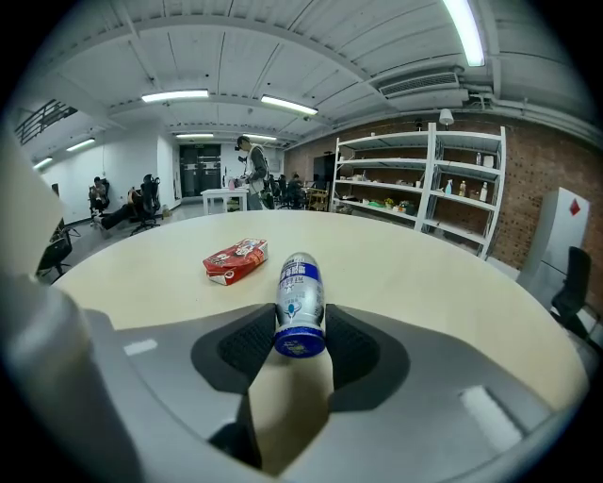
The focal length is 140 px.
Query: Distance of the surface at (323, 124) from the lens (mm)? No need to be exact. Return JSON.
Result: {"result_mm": 3406}
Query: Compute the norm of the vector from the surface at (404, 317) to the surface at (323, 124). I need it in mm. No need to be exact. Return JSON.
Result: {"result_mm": 4654}
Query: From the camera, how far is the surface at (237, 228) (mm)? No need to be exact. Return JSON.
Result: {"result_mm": 351}
